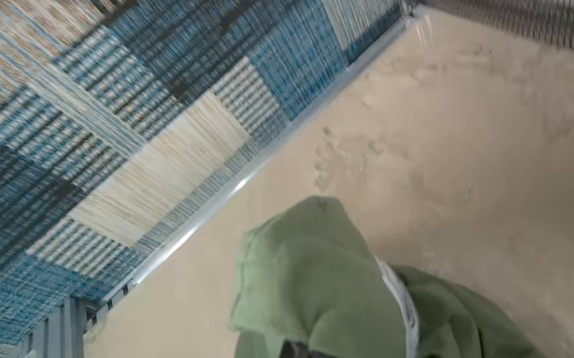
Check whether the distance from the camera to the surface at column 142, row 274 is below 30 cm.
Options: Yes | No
No
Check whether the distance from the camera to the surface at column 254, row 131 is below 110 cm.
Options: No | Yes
Yes
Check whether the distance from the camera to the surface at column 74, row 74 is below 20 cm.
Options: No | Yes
No
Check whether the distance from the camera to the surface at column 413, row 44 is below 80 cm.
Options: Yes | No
Yes
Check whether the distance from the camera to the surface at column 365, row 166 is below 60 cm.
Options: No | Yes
Yes
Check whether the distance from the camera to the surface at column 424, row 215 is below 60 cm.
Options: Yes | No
Yes
